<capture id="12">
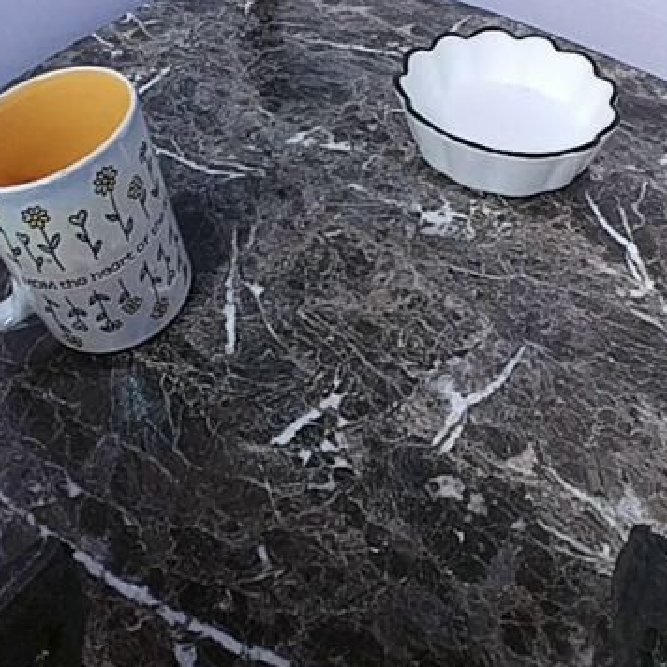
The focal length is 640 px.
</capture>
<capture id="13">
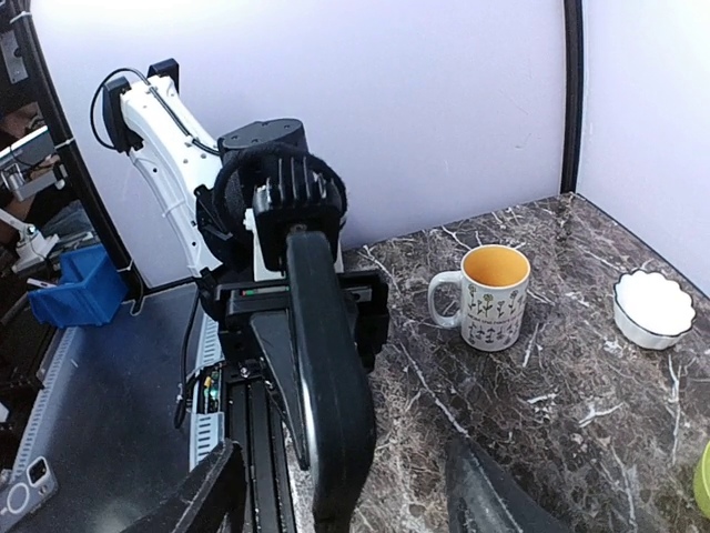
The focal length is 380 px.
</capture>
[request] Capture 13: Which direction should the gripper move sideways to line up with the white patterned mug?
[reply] Right.
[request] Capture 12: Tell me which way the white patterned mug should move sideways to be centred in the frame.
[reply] Right.
